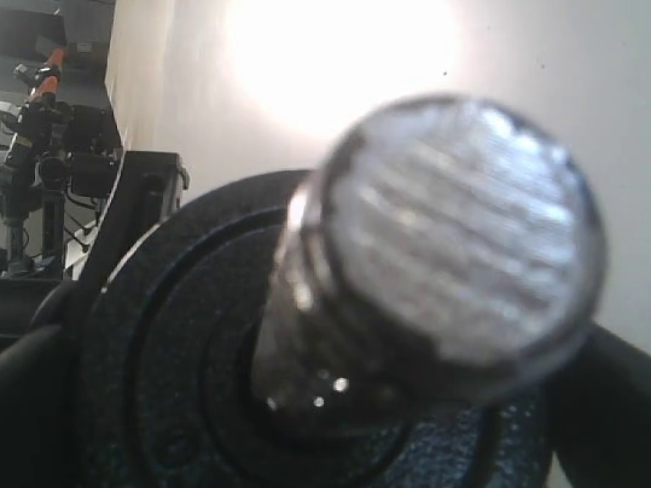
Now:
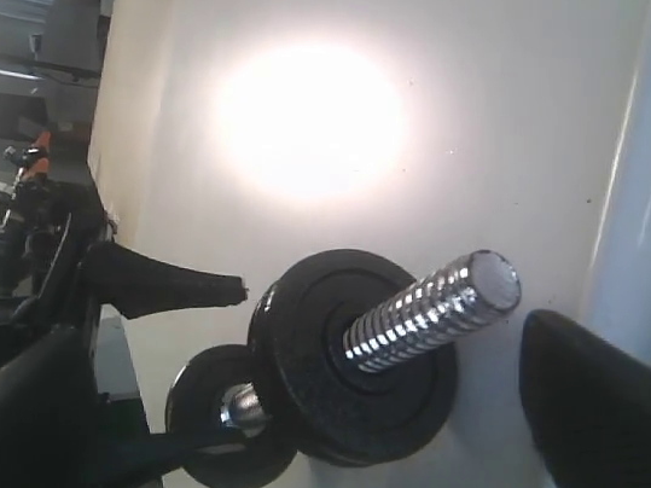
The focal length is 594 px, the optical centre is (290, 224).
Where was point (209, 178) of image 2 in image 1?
[229, 92]
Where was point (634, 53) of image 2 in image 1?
out of view
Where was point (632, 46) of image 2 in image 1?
out of view
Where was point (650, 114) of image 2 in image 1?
out of view
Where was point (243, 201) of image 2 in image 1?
[272, 120]
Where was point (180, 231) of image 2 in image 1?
[193, 161]
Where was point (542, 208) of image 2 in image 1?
out of view
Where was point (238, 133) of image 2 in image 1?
[269, 29]
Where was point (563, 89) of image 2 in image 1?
out of view
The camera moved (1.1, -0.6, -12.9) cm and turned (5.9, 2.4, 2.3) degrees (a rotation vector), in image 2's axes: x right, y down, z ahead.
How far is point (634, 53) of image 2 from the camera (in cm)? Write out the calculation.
Match in image 1: out of view, so can't triangulate
Depth by eye ≈ 19.1 cm
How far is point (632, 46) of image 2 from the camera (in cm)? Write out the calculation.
Match in image 1: out of view, so can't triangulate
Depth by eye ≈ 19.2 cm
